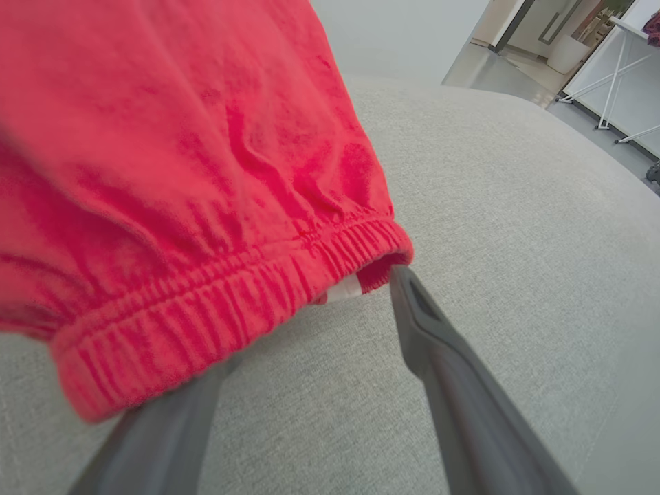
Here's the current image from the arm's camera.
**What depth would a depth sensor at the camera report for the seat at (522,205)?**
Approximately 371 mm.

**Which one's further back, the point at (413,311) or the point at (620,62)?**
The point at (620,62).

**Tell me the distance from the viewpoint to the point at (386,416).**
Approximately 169 mm.

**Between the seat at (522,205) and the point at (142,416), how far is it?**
Approximately 400 mm.

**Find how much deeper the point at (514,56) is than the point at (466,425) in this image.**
Approximately 3767 mm.

